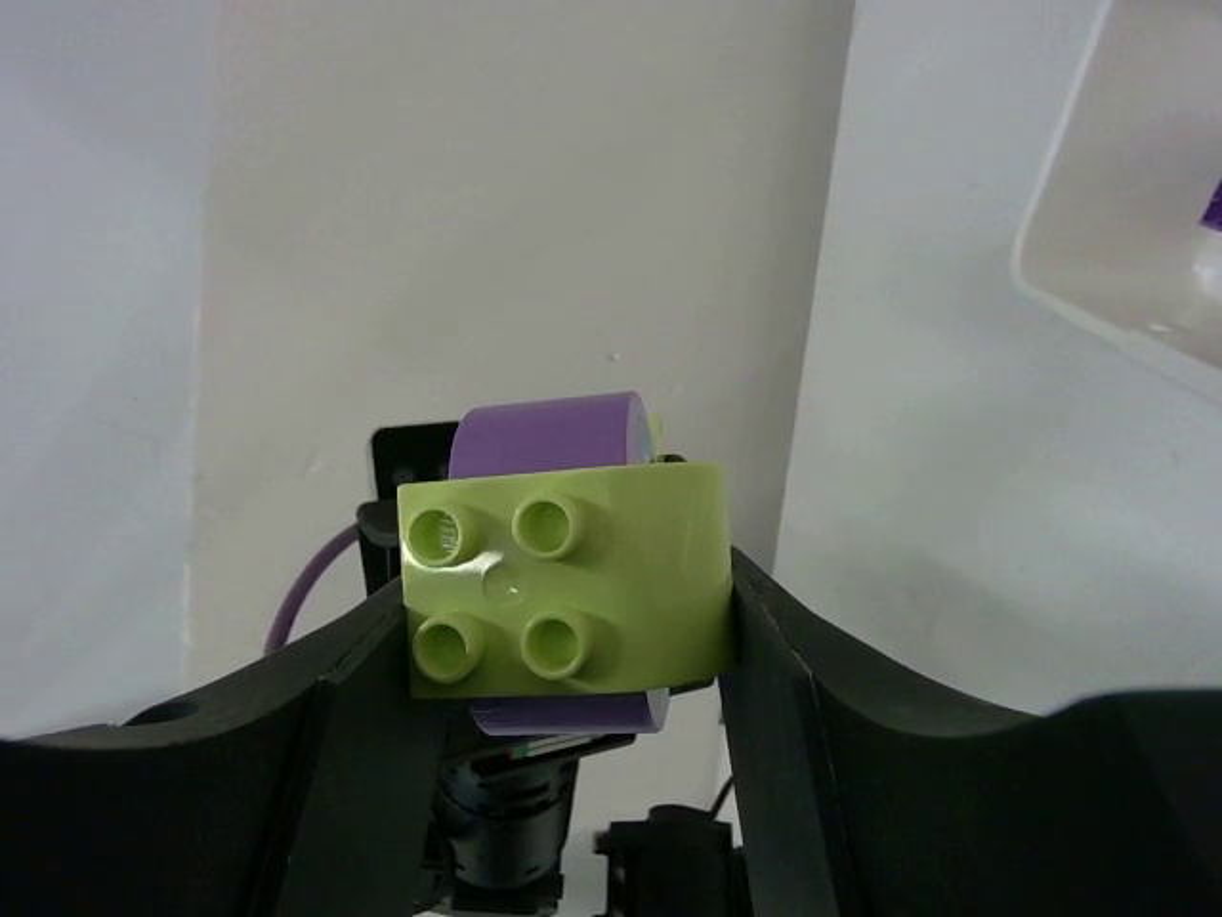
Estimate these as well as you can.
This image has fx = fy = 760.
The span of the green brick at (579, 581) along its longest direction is 4.8cm.
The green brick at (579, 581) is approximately 3.1cm in width.
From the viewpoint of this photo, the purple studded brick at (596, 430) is 12.5cm away.
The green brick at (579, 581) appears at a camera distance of 10.7cm.
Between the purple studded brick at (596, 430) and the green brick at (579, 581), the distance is 2.9cm.
